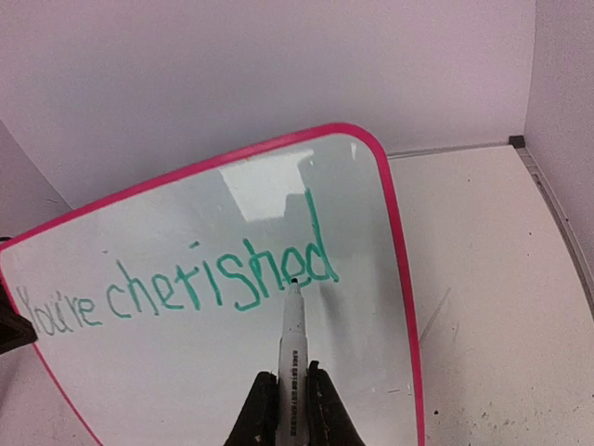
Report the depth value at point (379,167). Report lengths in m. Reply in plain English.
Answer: Close to 0.152 meters.
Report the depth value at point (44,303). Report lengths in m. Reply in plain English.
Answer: Close to 0.221 meters.
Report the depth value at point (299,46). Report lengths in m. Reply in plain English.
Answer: Close to 0.439 meters.
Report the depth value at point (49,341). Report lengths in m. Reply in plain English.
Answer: Close to 0.234 meters.
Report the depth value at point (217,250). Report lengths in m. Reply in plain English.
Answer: Close to 0.180 meters.
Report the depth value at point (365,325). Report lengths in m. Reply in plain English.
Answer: Close to 0.176 meters.
